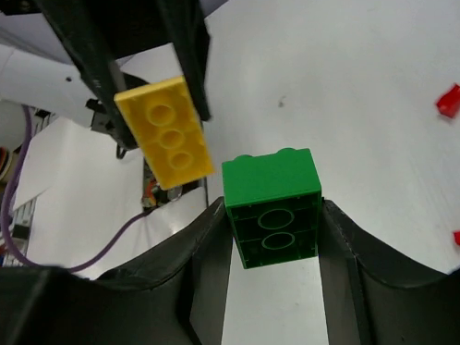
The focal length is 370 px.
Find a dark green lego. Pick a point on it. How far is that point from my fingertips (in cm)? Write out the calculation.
Where the fingertips would meet: pixel (274, 206), depth: about 14.9 cm
Dark green lego: pixel (272, 190), depth: about 12.2 cm
Forward = object depth - fingertip depth = 12.2 - 14.9 = -2.7 cm
Right of the fingertips: about -0.1 cm
Down from the fingertips: about -0.9 cm
Straight-line distance = sqrt(forward^2 + right^2 + down^2) = sqrt((-2.7)^2 + (-0.1)^2 + (-0.9)^2) = 2.8 cm
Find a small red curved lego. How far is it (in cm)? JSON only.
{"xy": [451, 101], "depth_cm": 34.1}
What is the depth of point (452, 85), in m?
0.359
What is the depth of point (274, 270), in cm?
39.4
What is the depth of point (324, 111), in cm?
43.7
